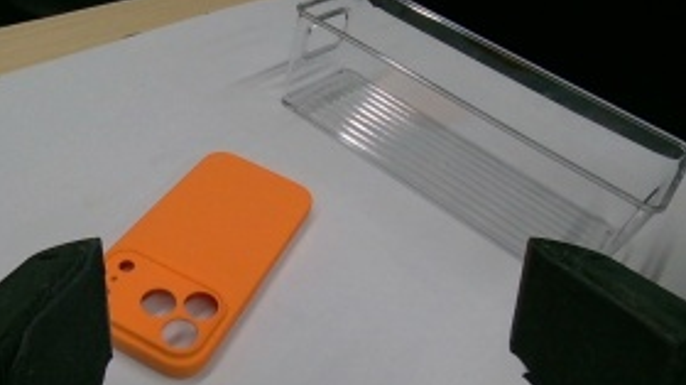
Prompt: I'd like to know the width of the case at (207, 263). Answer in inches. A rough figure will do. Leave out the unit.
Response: 3

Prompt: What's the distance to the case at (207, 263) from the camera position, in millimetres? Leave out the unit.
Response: 279

